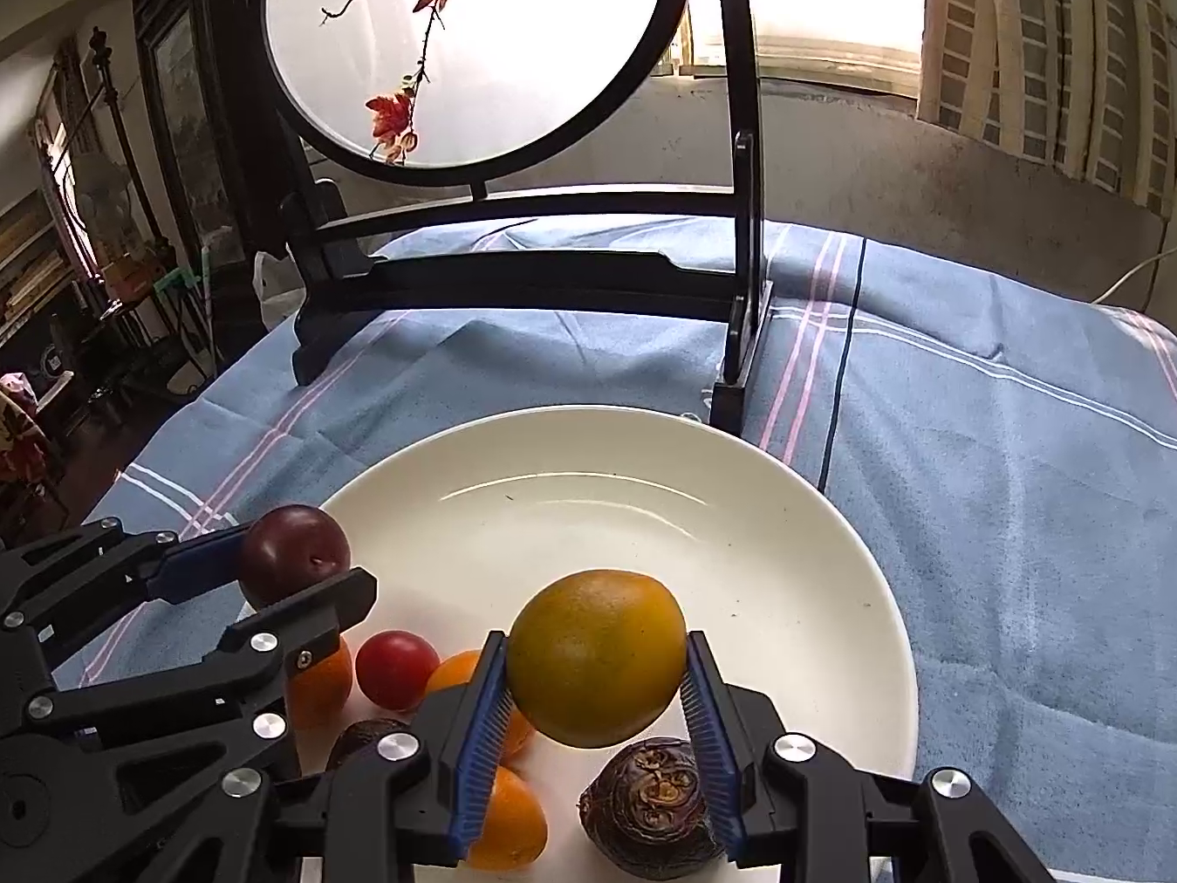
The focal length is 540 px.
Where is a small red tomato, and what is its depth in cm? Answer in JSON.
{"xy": [397, 669], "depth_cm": 17.2}
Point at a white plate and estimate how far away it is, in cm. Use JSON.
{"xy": [596, 458], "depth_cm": 24.1}
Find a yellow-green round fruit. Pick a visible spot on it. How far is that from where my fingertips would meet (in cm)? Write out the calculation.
Where the fingertips would meet: at (603, 658), depth ≈ 12.9 cm
Yellow-green round fruit: at (596, 659), depth ≈ 9.9 cm
Ahead = object depth - fingertip depth = 9.9 - 12.9 = -3.0 cm
Right of the fingertips ≈ -0.2 cm
Down from the fingertips ≈ -0.8 cm
Total distance = √(ahead² + right² + down²) = √((-3.0)² + (-0.2)² + (-0.8)²) = 3.1 cm
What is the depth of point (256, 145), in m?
0.941
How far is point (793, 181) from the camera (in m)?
0.767
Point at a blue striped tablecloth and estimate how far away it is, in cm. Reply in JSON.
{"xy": [1032, 528], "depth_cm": 20.1}
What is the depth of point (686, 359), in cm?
32.2
